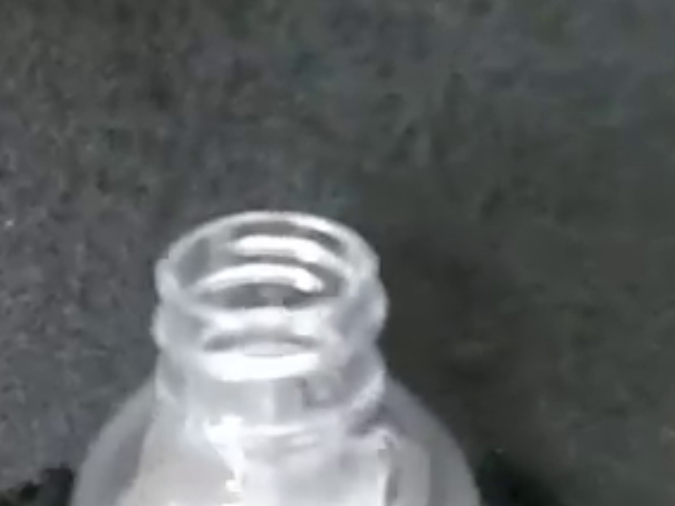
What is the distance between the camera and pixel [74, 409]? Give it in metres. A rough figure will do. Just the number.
0.13
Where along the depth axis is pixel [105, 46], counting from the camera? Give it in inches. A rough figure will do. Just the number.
4
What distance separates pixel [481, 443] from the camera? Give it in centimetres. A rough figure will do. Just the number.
12
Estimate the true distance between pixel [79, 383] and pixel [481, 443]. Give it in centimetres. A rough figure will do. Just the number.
5
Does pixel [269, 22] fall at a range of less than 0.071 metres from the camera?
No
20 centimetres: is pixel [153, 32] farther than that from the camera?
No
